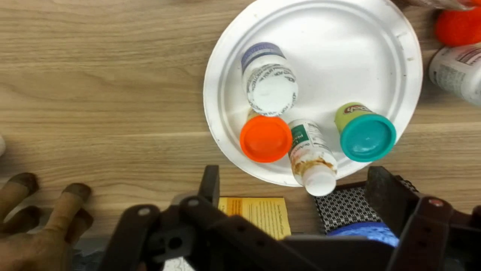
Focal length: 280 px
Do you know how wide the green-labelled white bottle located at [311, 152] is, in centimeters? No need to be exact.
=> 4 cm
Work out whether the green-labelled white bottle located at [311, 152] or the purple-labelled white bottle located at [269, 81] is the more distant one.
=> The green-labelled white bottle
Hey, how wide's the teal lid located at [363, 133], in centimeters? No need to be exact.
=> 5 cm
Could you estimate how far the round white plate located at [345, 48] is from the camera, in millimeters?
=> 275 mm
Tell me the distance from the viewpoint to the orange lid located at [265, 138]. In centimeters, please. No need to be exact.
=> 27 cm
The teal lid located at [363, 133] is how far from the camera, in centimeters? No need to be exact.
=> 27 cm
